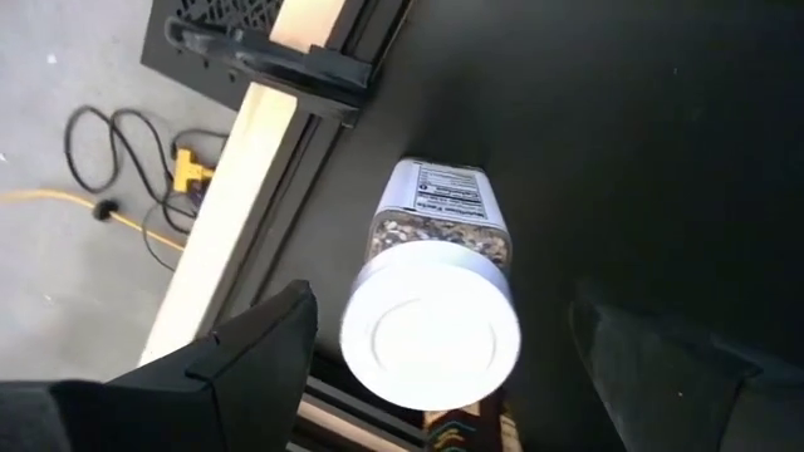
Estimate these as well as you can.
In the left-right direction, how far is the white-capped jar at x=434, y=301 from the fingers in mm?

4 mm left

